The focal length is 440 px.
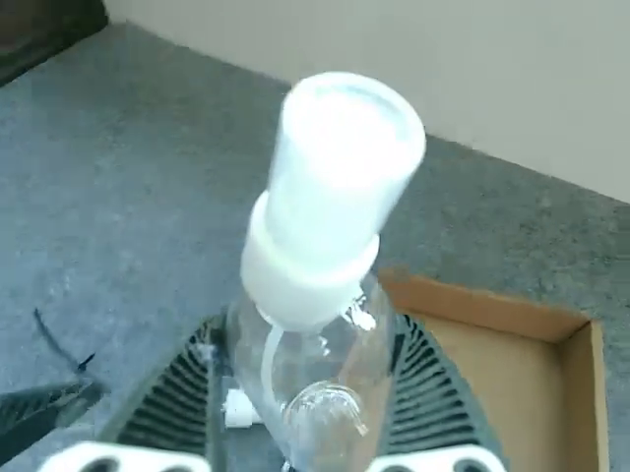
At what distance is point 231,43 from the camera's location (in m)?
0.534

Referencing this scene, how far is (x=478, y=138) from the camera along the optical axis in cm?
43.4

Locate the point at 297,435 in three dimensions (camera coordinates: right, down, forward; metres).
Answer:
(-0.007, 0.051, 0.115)

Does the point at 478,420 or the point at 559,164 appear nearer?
the point at 478,420

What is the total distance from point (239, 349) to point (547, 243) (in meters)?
0.333

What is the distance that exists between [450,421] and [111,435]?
61mm

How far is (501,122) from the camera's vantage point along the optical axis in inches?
16.18

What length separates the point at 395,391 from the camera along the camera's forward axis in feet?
0.310

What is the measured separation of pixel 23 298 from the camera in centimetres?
36.3

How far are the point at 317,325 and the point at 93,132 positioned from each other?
1.574 feet

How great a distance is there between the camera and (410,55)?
1.369ft

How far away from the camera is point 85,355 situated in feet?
1.085

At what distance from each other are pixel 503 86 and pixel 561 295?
0.605ft

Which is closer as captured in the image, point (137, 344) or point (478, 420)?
point (478, 420)

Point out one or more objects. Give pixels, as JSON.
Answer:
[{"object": "capped bottle", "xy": [315, 285]}]

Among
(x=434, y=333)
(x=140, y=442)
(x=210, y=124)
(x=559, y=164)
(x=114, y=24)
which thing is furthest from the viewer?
(x=114, y=24)

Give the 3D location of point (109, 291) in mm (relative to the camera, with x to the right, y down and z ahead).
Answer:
(-176, 45, 363)

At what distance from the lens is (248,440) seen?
0.290 metres
